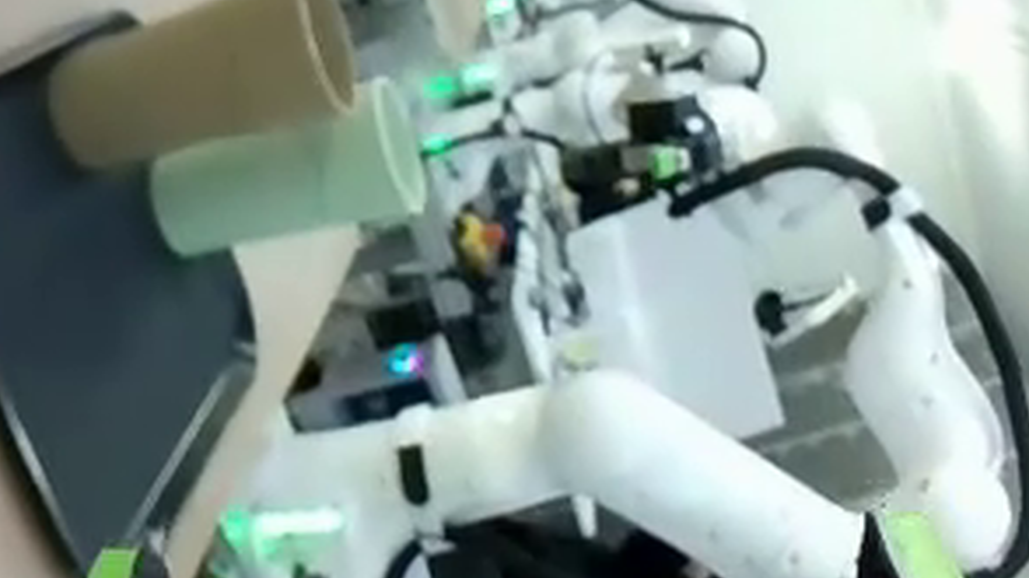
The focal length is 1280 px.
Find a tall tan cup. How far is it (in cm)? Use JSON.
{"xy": [257, 57], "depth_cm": 65.7}
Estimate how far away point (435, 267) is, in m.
2.605
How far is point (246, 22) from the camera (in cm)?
65.7
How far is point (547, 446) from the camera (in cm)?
109.2
